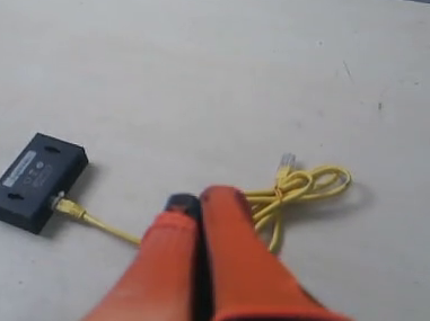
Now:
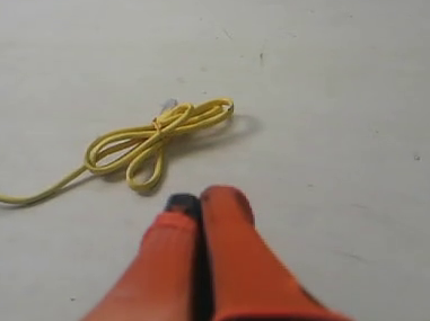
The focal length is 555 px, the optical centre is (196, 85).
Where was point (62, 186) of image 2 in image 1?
hidden
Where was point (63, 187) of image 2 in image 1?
hidden
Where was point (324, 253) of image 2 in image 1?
out of view
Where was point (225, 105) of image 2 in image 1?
[342, 177]
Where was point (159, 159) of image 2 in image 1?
[277, 225]
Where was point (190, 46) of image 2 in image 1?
[308, 80]
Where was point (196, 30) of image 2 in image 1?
[315, 59]
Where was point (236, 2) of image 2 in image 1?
[357, 24]
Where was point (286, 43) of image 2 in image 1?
[405, 92]
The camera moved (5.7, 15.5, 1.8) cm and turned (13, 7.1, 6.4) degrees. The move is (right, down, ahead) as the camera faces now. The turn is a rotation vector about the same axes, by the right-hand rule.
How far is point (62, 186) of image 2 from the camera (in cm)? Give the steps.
Match in image 1: hidden, so can't triangulate
Depth by eye: about 39.9 cm
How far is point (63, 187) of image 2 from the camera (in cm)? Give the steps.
Match in image 1: hidden, so can't triangulate
Depth by eye: about 40.0 cm
